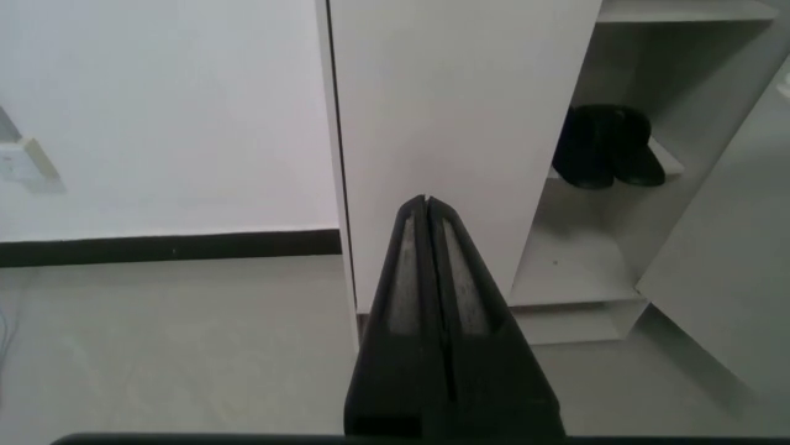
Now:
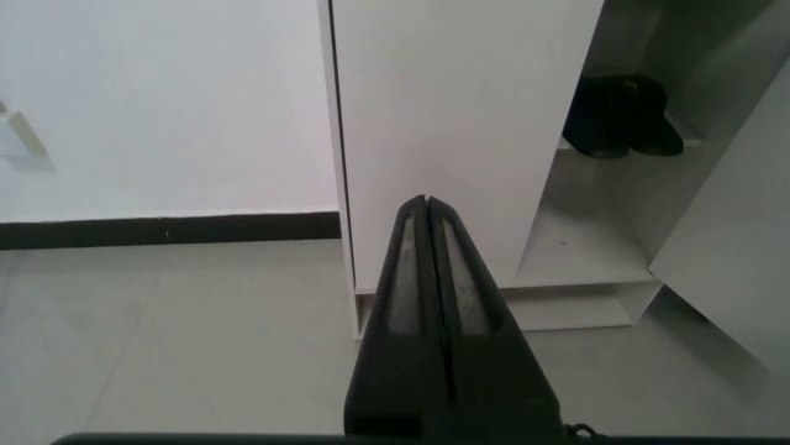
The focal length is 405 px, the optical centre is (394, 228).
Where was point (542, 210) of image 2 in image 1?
[536, 226]
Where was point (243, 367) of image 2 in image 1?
[248, 382]
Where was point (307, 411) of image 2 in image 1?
[310, 424]
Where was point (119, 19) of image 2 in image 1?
[131, 53]
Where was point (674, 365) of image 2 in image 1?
[661, 378]
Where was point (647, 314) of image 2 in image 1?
[635, 329]
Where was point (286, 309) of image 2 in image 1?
[289, 325]
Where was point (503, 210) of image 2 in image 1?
[495, 237]
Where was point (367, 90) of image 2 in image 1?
[368, 134]
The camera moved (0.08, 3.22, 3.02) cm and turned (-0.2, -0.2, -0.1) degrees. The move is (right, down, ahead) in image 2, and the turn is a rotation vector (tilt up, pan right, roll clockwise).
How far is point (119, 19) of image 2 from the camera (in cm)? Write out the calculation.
In image 1: (131, 53)
Lens distortion: small
Without the rotation = (131, 53) rotated by (0.2, 0.2, 0.1) degrees = (133, 51)
Parallax in y = 51 − 19 = 32 px
Pixels from centre = 51 − 228 = -177 px
Depth = (focal length × move down − pixels from centre × move ahead) ÷ parallax = (405 × 3.22 − (-177) × 3.02) ÷ 32 = (1304.1 − (-534.54)) ÷ 32 = 1838.64 ÷ 32 = 57.5 cm
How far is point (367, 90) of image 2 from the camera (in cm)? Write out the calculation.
In image 1: (368, 134)
Lens distortion: small
Without the rotation = (368, 134) rotated by (0.2, 0.2, 0.1) degrees = (370, 132)
Parallax in y = 132 − 90 = 42 px
Pixels from centre = 132 − 228 = -96 px
Depth = (focal length × move down − pixels from centre × move ahead) ÷ parallax = (405 × 3.22 − (-96) × 3.02) ÷ 42 = (1304.1 − (-289.92)) ÷ 42 = 1594.02 ÷ 42 = 38.0 cm
